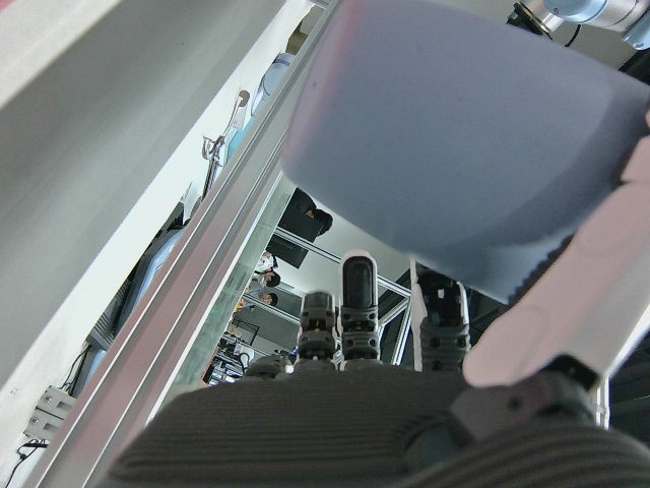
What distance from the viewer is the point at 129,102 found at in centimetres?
59.6

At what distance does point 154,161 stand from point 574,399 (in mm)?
730

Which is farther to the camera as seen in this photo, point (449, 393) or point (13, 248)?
point (13, 248)

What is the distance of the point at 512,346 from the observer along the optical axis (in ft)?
0.280

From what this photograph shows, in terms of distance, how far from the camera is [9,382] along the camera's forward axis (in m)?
0.577

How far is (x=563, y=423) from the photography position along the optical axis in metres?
0.072

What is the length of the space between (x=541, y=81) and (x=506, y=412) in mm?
73

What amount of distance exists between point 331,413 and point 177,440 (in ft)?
0.094

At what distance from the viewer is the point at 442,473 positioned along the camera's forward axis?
0.077 meters

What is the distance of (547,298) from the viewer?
0.086 meters

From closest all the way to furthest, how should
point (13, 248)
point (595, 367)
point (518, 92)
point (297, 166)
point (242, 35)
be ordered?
1. point (595, 367)
2. point (518, 92)
3. point (297, 166)
4. point (13, 248)
5. point (242, 35)

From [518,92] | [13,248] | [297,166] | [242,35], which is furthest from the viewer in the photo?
[242,35]

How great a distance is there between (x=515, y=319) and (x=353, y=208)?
6.9 centimetres

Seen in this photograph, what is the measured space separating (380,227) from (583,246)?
60 mm

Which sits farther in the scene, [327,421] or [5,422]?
[5,422]

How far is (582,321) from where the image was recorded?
0.080 meters

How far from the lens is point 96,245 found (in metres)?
0.655

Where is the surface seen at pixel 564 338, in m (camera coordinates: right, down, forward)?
(0.040, 0.015, 0.079)

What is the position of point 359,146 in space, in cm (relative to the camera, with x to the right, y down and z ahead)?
(0.8, -2.5, 11.9)

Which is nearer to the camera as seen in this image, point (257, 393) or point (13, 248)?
point (257, 393)

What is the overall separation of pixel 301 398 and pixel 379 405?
0.62 inches

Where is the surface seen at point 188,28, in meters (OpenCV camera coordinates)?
(-0.194, -0.307, 0.660)

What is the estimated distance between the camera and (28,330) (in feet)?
1.892
